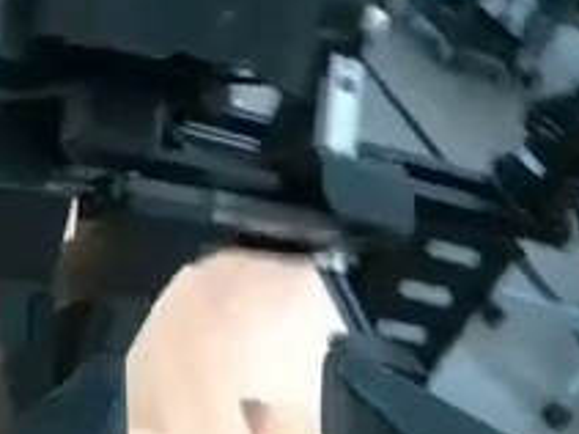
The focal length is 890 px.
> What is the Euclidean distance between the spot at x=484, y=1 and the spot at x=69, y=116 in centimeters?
Best guess: 508.4 cm.
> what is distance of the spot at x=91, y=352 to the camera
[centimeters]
20.1 cm.
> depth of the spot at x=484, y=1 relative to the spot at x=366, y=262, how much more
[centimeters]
The gap is 429.1 cm.
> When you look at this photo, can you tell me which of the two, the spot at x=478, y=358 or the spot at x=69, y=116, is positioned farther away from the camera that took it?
The spot at x=478, y=358 lies farther out.
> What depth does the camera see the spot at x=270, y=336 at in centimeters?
Approximately 50.3 cm.
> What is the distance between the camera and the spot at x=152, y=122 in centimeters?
Roughly 19.6 cm from the viewpoint.
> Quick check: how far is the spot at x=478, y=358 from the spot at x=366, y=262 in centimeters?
Best guess: 168.6 cm.
